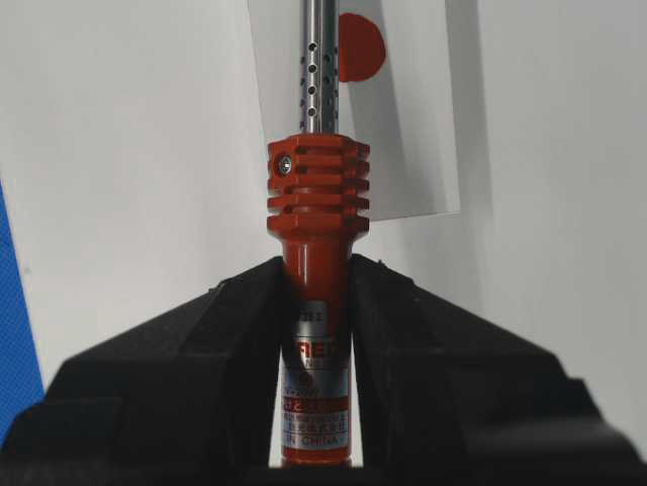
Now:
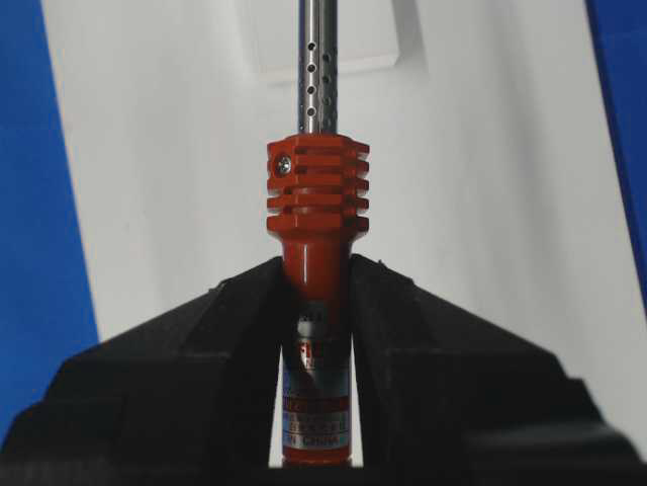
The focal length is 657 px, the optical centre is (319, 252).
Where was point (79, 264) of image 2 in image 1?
hidden
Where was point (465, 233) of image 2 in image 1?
hidden
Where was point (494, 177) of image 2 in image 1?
[564, 353]
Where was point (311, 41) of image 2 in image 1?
moved
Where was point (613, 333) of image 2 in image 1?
out of view
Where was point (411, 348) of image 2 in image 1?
on the gripper
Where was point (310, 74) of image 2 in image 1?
moved
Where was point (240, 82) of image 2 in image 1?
[249, 219]
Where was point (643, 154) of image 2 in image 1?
out of view
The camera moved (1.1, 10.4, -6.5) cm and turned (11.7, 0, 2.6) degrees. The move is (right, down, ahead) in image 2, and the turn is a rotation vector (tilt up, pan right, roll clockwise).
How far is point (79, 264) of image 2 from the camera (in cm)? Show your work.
Same point in image 1: hidden, so can't triangulate
Estimated depth ≈ 27.6 cm
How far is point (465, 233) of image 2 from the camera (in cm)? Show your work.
Same point in image 1: hidden, so can't triangulate
Estimated depth ≈ 27.0 cm
